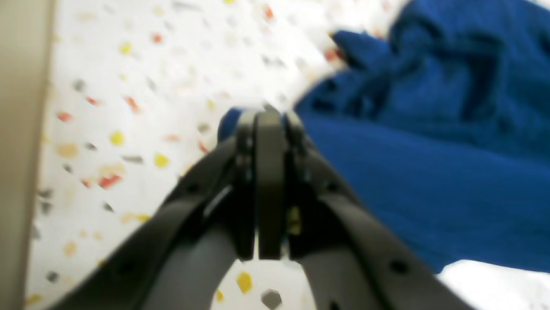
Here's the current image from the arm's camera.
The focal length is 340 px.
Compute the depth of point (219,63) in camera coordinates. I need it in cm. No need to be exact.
About 27 centimetres.

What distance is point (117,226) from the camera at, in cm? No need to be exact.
About 25 centimetres.

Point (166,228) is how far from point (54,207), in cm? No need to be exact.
About 22 centimetres.

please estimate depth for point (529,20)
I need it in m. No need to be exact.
About 0.28 metres.

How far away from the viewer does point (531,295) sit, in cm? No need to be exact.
About 26 centimetres.

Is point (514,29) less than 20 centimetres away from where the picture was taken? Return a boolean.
False

